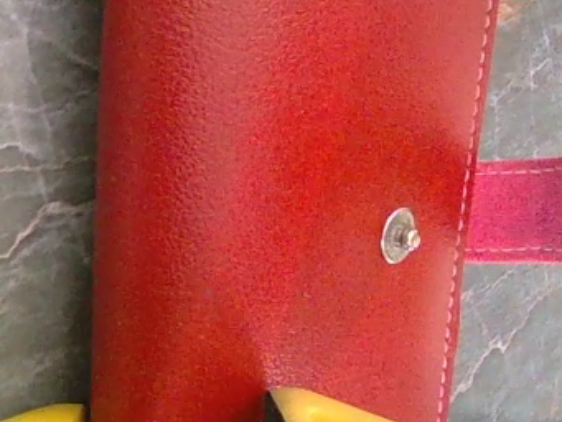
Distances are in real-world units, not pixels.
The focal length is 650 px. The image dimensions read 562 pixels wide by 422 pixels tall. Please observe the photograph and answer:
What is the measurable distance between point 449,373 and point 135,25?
0.09m

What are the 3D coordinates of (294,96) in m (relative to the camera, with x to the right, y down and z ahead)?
(0.002, -0.015, 0.085)

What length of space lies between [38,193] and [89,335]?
0.02 m

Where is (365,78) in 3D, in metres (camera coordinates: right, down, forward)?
(0.012, -0.019, 0.094)

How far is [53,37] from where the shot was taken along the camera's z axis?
3.15 inches

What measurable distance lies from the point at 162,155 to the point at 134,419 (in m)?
0.03

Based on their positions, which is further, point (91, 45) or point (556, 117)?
point (556, 117)

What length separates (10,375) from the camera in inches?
3.25

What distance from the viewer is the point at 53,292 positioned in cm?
8.6

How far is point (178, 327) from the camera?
0.08 meters

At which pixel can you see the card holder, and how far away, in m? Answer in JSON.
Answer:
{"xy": [282, 117], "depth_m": 0.084}

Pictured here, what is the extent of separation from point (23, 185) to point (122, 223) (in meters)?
0.01

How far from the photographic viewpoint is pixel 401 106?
101 millimetres

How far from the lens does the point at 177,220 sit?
7.8 centimetres

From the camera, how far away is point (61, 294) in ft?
0.28

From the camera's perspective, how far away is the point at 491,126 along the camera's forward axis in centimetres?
16.4

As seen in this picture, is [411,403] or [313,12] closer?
[313,12]

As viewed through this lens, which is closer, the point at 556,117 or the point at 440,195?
the point at 440,195
